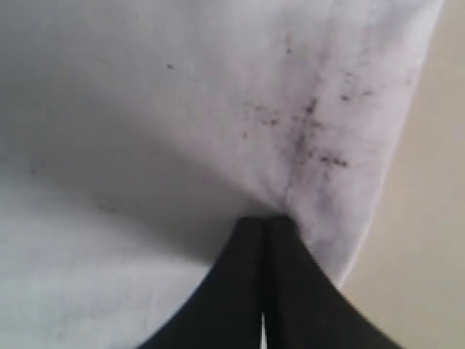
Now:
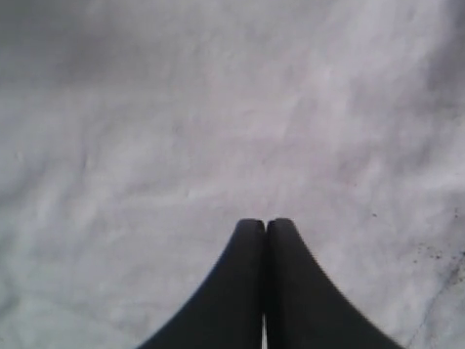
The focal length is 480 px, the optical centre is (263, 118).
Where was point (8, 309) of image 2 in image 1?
out of view
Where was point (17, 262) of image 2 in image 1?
out of view
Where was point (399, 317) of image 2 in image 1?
hidden
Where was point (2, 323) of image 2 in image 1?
out of view
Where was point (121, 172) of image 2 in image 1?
out of view
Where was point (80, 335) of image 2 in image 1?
out of view
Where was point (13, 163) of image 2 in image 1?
out of view
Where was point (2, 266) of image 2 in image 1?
out of view
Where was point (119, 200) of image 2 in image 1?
out of view
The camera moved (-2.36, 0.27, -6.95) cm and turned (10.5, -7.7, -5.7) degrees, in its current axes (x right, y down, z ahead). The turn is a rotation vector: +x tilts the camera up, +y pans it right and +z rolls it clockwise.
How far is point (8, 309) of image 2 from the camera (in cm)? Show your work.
Same point in image 1: out of view, so can't triangulate
Depth by eye ≈ 23.8 cm
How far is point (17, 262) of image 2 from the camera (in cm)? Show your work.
Same point in image 1: out of view, so can't triangulate
Depth by eye ≈ 22.7 cm
